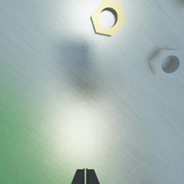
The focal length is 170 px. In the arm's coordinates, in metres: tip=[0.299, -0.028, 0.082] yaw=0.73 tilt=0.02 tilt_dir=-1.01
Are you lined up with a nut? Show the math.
Nut: at (117, 13)
Where the gripper would land: (85, 128)
Gap right in the image ≈ 0.027 m
Gap up in the image ≈ 0.118 m
Image right, in the arm's axes = (cos(yaw), sin(yaw)) = (cos(0.73), sin(0.73)) = (0.745, 0.667)
Image up, in the arm's axes = (-sin(yaw), cos(yaw)) = (-0.667, 0.745)
Move = gap right × image right + gap up × image up = 0.027 × (0.745, 0.667) + 0.118 × (-0.667, 0.745) = (-0.059, 0.106) m
New position = tip + move = (0.299, -0.028) + (-0.059, 0.106) = (0.240, 0.078) m
Length of the move = √((-0.059)² + 0.106²) = 0.121 m
Lined up (within 0.02 m)? 0.121 ≥ 0.02, so no
